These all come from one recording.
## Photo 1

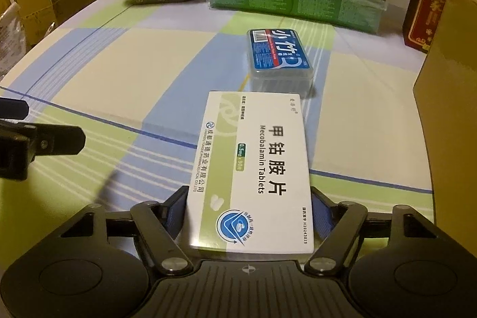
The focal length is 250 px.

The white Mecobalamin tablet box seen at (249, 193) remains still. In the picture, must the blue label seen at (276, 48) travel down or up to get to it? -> Down
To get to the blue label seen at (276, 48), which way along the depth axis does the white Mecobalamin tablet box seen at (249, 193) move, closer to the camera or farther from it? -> Farther
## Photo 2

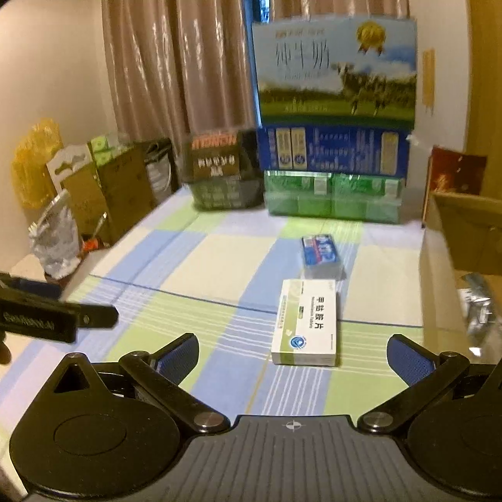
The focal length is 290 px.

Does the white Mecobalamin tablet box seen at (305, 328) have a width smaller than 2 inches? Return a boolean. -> False
